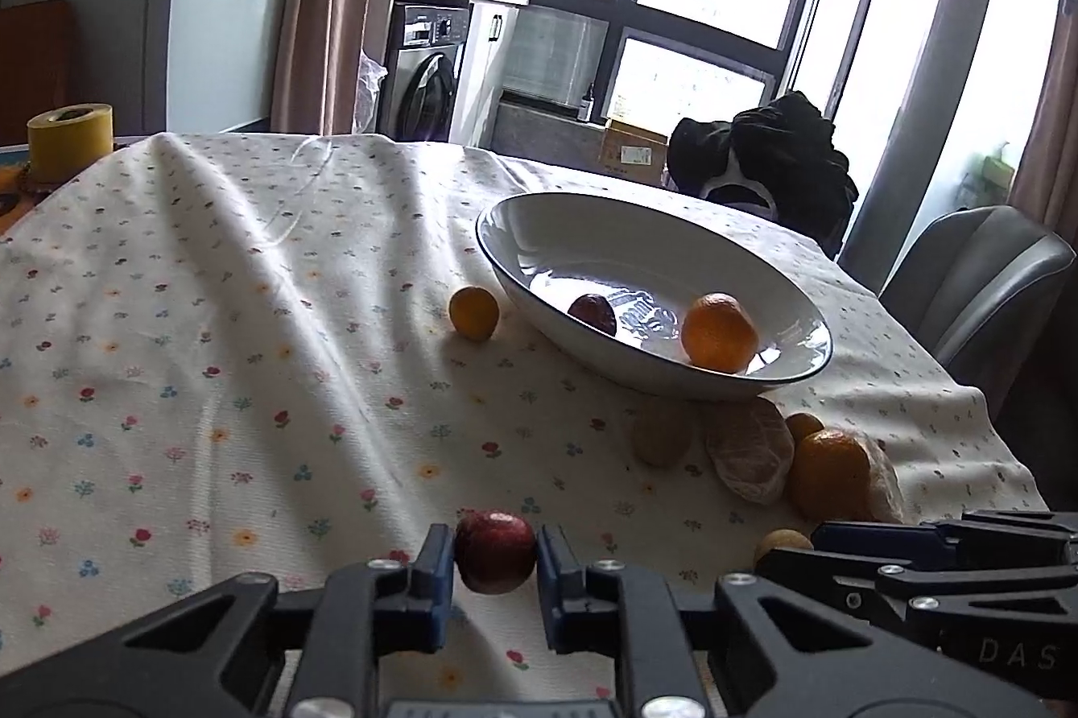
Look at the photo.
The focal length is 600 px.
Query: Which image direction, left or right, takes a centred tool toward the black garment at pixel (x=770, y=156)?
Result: right
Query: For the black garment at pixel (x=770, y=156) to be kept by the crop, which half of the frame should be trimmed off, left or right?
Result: left
